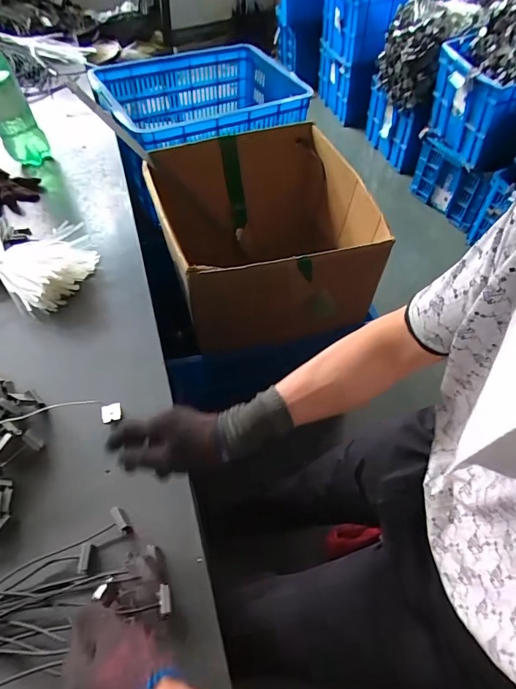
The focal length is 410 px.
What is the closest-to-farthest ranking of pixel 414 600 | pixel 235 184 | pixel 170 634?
pixel 170 634, pixel 414 600, pixel 235 184

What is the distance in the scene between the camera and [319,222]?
1225 mm

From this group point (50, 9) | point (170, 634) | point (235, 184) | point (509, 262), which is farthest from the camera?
point (50, 9)

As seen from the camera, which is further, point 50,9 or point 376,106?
point 376,106

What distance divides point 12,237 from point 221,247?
60.4 cm

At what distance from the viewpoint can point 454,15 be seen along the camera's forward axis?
6.430 feet

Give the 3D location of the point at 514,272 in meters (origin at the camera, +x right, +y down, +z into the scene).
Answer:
(0.200, -0.056, 0.320)

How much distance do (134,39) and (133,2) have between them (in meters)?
0.212

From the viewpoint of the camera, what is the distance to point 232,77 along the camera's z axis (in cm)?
161.3

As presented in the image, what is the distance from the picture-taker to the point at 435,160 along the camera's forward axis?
2.028 metres

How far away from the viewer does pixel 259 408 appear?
506 millimetres

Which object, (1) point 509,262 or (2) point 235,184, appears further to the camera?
(2) point 235,184

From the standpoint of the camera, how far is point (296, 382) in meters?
0.512

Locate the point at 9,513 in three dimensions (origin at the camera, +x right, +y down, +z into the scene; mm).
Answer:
(-358, 243, 588)

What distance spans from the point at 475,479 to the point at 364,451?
0.267 m

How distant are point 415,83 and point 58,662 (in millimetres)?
2464

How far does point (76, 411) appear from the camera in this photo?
0.694m

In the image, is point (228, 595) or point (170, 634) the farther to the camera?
point (228, 595)

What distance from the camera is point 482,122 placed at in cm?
170.5

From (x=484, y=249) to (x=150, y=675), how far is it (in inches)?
18.28

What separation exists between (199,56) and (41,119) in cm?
61.6

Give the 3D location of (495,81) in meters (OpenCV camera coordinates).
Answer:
(0.942, -1.044, 1.624)

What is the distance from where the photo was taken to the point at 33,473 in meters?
0.632
